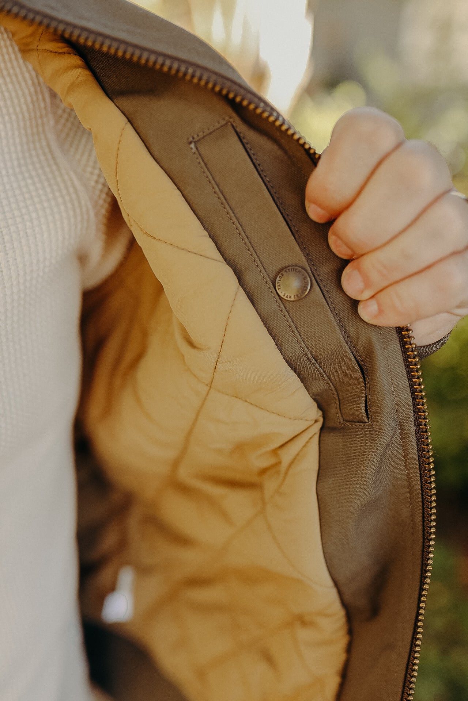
The welt pocket opening seen at (261, 268) appears at a camera distance of 21.2 cm.
The distance between the lens and the white clothing tag seen at (120, 598) is 35.1 cm.
Of the pair the spot at (339, 178) and the spot at (208, 510), the one farther out is the spot at (208, 510).
